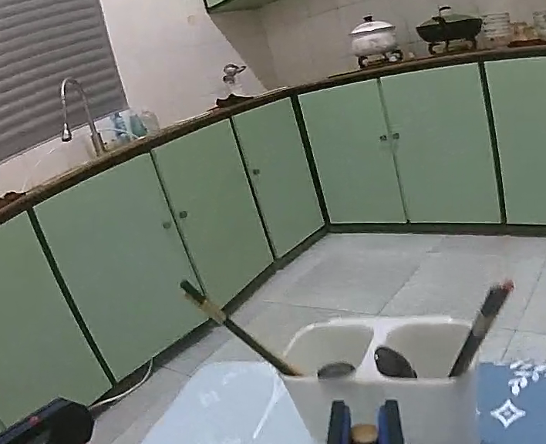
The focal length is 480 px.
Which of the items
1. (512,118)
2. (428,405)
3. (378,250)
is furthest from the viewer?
(378,250)

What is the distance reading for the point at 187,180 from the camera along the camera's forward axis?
180.7 cm

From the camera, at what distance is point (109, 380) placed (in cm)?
156.5

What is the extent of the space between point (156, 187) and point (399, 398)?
1514 mm

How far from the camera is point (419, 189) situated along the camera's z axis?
2050 millimetres

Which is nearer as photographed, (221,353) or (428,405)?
(428,405)

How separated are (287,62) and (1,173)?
182.5 centimetres

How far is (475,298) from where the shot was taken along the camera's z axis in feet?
4.852

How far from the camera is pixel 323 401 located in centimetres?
33.6

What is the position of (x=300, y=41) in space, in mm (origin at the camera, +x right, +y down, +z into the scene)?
(128, -1115, 2765)

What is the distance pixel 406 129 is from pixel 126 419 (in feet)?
5.243

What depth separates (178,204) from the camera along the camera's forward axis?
177.2 cm

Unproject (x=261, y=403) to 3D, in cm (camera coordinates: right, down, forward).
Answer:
(-1.7, 20.3, 50.8)

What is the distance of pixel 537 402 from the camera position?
1.206ft

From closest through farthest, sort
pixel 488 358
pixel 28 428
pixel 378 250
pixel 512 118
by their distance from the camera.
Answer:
pixel 28 428, pixel 488 358, pixel 512 118, pixel 378 250

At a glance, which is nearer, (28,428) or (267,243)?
(28,428)

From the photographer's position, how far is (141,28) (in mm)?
2279

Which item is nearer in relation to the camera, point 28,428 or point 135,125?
point 28,428

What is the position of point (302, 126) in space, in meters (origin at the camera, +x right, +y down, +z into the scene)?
(0.136, -0.475, 2.329)

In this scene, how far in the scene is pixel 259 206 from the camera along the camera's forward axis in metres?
2.114

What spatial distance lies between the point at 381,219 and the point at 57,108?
64.42 inches

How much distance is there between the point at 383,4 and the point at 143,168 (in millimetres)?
1562

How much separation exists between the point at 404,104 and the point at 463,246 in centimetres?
65.9
